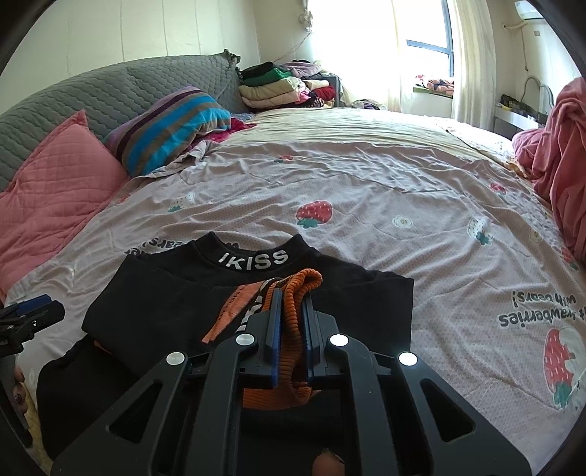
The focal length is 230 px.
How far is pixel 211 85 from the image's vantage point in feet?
3.978

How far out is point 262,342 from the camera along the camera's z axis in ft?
0.239

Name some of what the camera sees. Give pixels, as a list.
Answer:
- orange ribbed sleeve cuff [299,293]
- pink blanket [556,154]

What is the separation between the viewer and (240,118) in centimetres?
125.7

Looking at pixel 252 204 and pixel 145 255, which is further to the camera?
pixel 252 204

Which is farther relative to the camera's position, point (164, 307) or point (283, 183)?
point (283, 183)

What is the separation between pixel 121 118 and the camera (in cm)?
68.6

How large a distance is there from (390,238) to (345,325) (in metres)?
0.162

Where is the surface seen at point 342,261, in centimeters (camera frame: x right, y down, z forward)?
(6.3, 2.6, 26.8)

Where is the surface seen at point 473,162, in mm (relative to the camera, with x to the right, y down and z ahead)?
(511, -219, 448)

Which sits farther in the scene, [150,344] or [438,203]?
[438,203]

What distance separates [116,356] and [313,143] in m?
0.654

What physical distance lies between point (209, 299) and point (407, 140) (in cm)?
81.5

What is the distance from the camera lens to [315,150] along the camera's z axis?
0.592m

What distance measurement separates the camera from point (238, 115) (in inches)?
51.83

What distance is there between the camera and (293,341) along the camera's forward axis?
0.090 m

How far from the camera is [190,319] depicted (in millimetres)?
209

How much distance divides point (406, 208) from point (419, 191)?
74 millimetres
